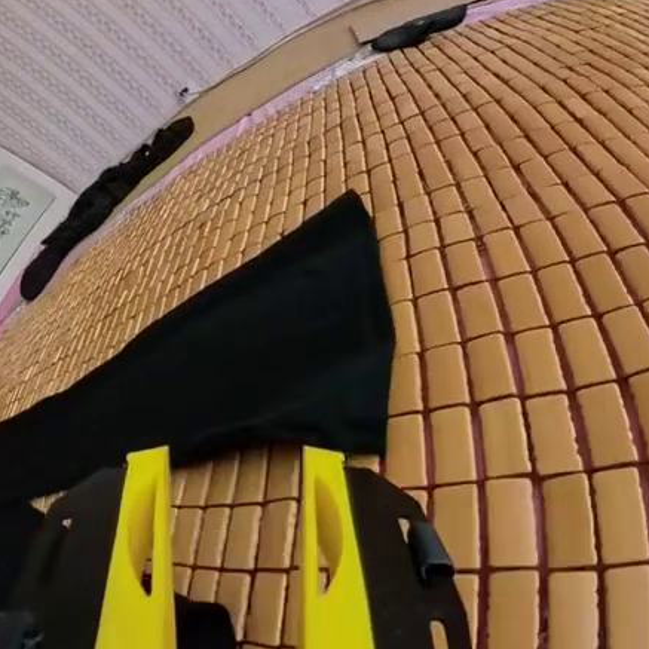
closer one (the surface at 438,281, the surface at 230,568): The surface at 230,568
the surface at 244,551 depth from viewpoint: 192 millimeters
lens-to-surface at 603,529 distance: 128 millimeters
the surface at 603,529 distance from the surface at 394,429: 105 millimeters
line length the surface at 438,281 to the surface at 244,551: 190 millimeters
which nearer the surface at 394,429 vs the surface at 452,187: The surface at 394,429
